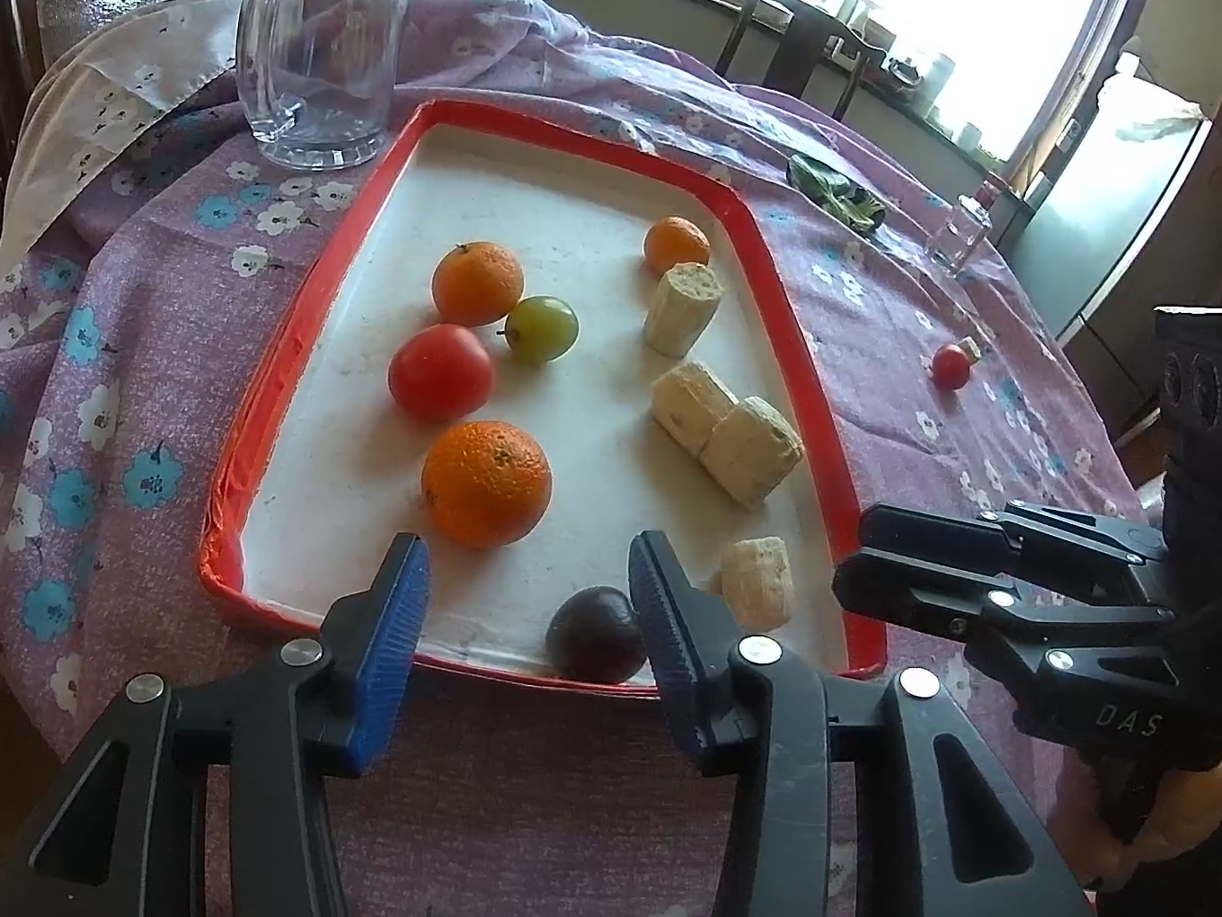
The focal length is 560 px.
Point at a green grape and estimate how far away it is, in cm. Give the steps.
Pixel: (542, 327)
Edges: (507, 344), (574, 313)
Size in the image = √((574 - 507)² + (344 - 313)²) = 74 px
True size ≈ 2.9 cm
Distance = focal length · true size / size in the image = 560 · 2.9 / 74 = 21.9 cm
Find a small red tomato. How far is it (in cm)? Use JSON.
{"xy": [951, 365], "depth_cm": 31.1}
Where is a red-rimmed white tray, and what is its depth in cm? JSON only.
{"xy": [306, 338], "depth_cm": 17.6}
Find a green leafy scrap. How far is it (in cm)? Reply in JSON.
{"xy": [836, 190], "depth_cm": 45.7}
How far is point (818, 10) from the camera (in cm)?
107.8
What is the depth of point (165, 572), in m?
0.13
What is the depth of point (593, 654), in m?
0.13
